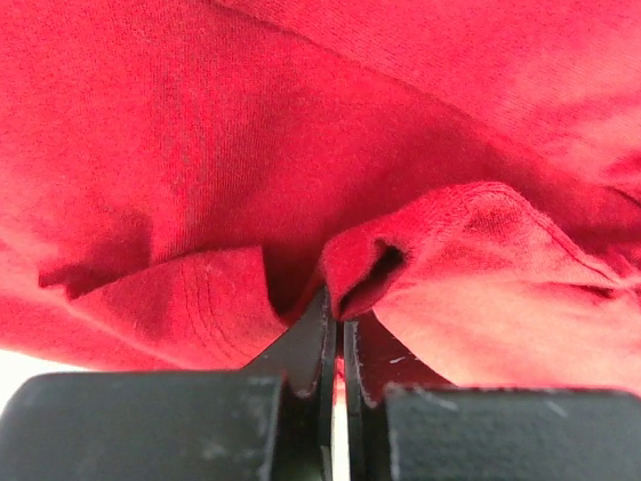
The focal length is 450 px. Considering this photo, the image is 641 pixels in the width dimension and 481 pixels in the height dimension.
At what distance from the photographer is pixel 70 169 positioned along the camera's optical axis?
12.5 centimetres

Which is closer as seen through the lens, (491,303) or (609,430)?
(609,430)

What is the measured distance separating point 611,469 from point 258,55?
10.8cm

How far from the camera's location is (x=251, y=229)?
13.6 cm

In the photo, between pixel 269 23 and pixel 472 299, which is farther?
pixel 472 299

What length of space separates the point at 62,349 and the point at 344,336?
0.395ft

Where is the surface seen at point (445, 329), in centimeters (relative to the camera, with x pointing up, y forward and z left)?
(-3.4, 17.0, -4.8)

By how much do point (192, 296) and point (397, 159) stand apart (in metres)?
0.07

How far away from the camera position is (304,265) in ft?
0.47

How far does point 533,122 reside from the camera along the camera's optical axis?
0.378 ft

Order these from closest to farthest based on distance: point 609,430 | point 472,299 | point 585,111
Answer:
point 609,430 → point 585,111 → point 472,299

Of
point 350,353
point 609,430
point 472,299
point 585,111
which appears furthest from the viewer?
point 472,299

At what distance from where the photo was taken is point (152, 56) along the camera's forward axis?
0.359ft

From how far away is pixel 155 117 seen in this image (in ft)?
0.39

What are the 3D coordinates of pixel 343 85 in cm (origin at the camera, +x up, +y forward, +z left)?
(4.0, 11.5, -0.6)

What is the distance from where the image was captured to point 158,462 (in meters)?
0.03

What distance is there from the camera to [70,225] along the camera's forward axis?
0.442 feet

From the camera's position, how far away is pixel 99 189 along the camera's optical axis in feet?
0.42

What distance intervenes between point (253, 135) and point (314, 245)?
0.125 ft

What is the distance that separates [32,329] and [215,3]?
0.427 ft

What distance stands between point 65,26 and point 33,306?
0.10 metres

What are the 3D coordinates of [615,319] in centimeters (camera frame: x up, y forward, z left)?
(-3.0, 16.2, -11.1)
